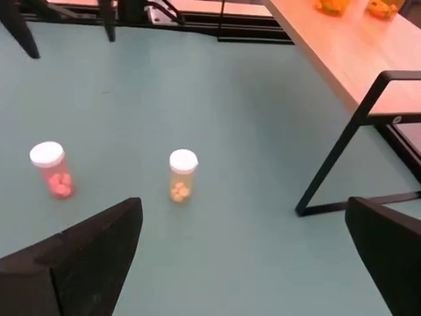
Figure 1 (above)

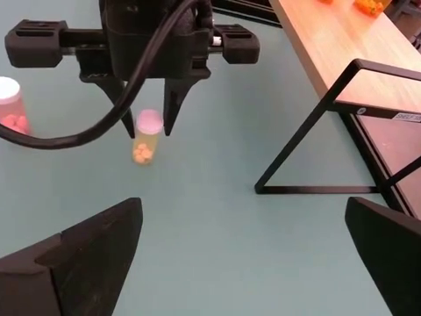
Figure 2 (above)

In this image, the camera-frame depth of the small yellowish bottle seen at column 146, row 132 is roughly 26.8 cm.
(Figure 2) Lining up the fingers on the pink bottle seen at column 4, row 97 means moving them 18.3 cm left and 2.3 cm up.
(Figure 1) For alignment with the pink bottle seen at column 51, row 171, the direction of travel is left.
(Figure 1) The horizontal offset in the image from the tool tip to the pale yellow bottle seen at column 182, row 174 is 4.4 cm left.
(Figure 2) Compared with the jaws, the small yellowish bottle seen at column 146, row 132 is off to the left.
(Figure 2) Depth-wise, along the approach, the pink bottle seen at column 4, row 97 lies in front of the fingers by 13.3 cm.
